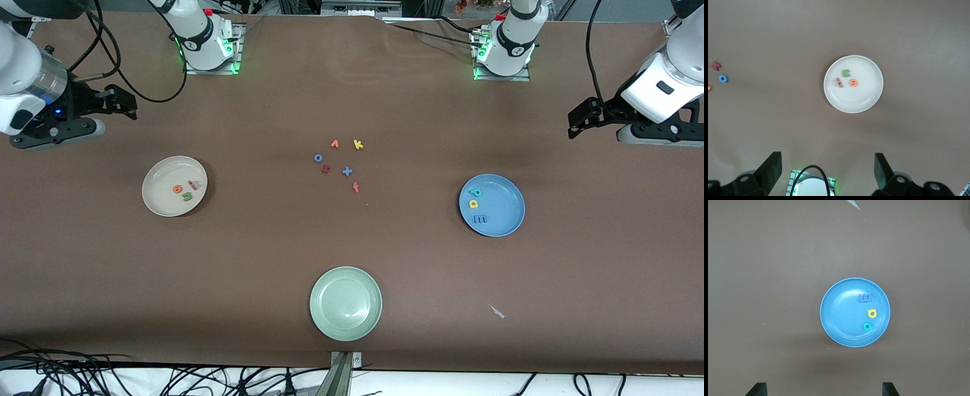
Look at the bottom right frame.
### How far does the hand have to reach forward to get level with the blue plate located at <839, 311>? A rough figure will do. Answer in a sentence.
Depth-wise, along the approach, the blue plate located at <839, 311> lies in front of the fingers by 41 cm.

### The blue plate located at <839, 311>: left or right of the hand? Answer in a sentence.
Relative to my fingers, the blue plate located at <839, 311> is on my right.

